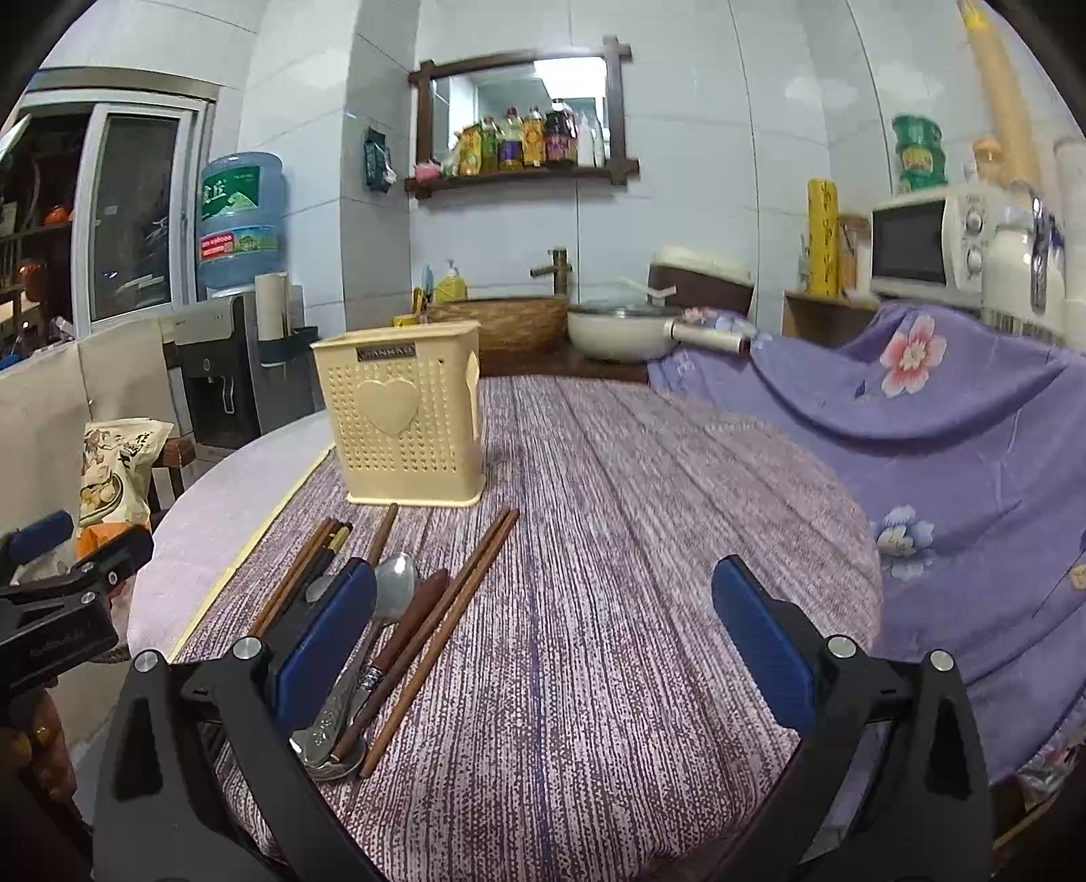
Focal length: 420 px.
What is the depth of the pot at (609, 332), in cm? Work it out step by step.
True size: about 11.7 cm
Opposite edges: (658, 358), (659, 306)
Size in pixels = sqrt((659 - 658)^2 + (358 - 306)^2) = 52 px
Distance from the camera = focal length * true size / size in pixels = 420 * 11.7 / 52 = 94.5 cm
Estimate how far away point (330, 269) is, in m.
0.984
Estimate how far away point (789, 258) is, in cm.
110.8
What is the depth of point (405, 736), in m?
0.155
